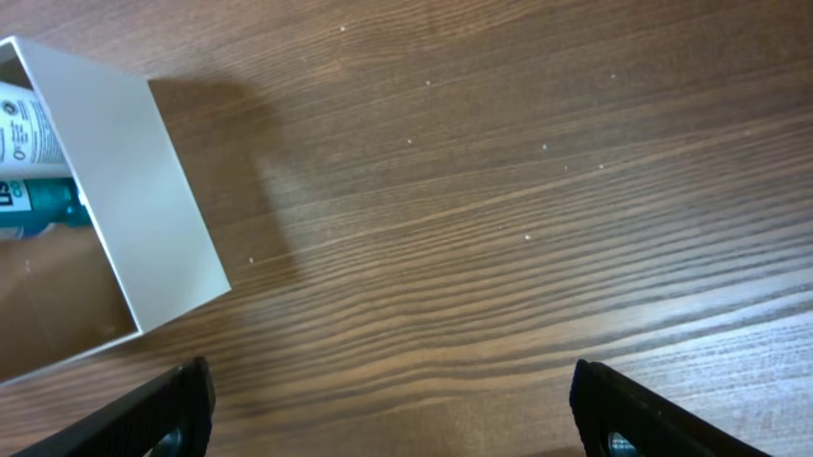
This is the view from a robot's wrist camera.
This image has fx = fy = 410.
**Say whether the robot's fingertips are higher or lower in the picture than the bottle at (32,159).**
lower

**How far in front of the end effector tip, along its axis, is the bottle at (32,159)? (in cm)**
15.9

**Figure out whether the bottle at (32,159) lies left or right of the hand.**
left

